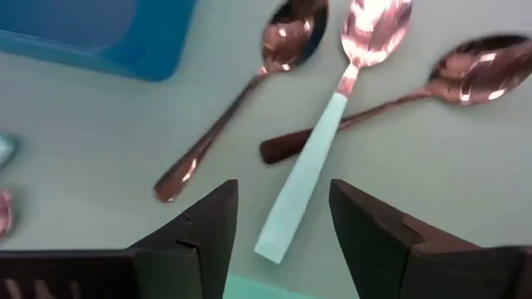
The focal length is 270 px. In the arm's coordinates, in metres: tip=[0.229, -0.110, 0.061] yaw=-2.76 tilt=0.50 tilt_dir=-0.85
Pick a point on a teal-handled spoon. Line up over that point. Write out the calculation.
Teal-handled spoon: at (320, 145)
Where the gripper would land: (300, 188)
Offset right in the image: about 0.013 m
Offset up in the image: about 0.028 m
Image right, in the arm's axes = (cos(yaw), sin(yaw)) = (cos(-2.76), sin(-2.76)) = (-0.928, -0.372)
Image up, in the arm's axes = (-sin(yaw), cos(yaw)) = (0.372, -0.928)
Move = offset right * image right + offset up * image up = 0.013 * (-0.928, -0.372) + 0.028 * (0.372, -0.928) = (-0.002, -0.031) m
New position = tip + move = (0.229, -0.110) + (-0.002, -0.031) = (0.227, -0.141) m
Distance to move = sqrt((-0.002)^2 + (-0.031)^2) = 0.031 m
Already lined up (within 0.02 m)? 0.031 >= 0.02, so no
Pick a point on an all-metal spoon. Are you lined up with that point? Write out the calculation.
All-metal spoon: at (241, 91)
Where the gripper would land: (300, 188)
Offset right in the image: about -0.040 m
Offset up in the image: about 0.068 m
Image right, in the arm's axes = (cos(yaw), sin(yaw)) = (cos(-2.76), sin(-2.76)) = (-0.928, -0.372)
Image up, in the arm's axes = (-sin(yaw), cos(yaw)) = (0.372, -0.928)
Move = offset right * image right + offset up * image up = -0.040 * (-0.928, -0.372) + 0.068 * (0.372, -0.928) = (0.062, -0.048) m
New position = tip + move = (0.229, -0.110) + (0.062, -0.048) = (0.291, -0.158) m
Distance to move = sqrt(0.062^2 + (-0.048)^2) = 0.078 m
Lined up (within 0.02 m)? 0.078 >= 0.02, so no
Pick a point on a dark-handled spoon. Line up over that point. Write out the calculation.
Dark-handled spoon: at (467, 76)
Where the gripper would land: (300, 188)
Offset right in the image: about 0.106 m
Offset up in the image: about 0.070 m
Image right, in the arm's axes = (cos(yaw), sin(yaw)) = (cos(-2.76), sin(-2.76)) = (-0.928, -0.372)
Image up, in the arm's axes = (-sin(yaw), cos(yaw)) = (0.372, -0.928)
Move = offset right * image right + offset up * image up = 0.106 * (-0.928, -0.372) + 0.070 * (0.372, -0.928) = (-0.072, -0.104) m
New position = tip + move = (0.229, -0.110) + (-0.072, -0.104) = (0.157, -0.214) m
Distance to move = sqrt((-0.072)^2 + (-0.104)^2) = 0.126 m
Already lined up (within 0.02 m)? 0.126 >= 0.02, so no
